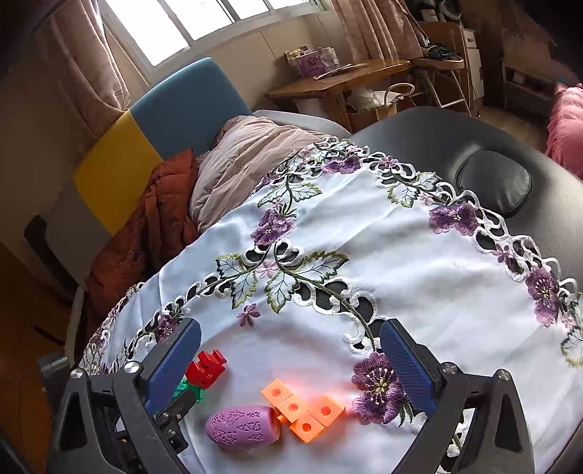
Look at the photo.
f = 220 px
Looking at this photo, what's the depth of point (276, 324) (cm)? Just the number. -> 22
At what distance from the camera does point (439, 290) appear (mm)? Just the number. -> 166
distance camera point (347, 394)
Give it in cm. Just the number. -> 15
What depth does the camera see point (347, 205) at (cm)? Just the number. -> 27
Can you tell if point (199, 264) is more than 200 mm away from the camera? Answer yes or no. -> yes
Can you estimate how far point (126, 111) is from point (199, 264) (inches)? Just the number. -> 32
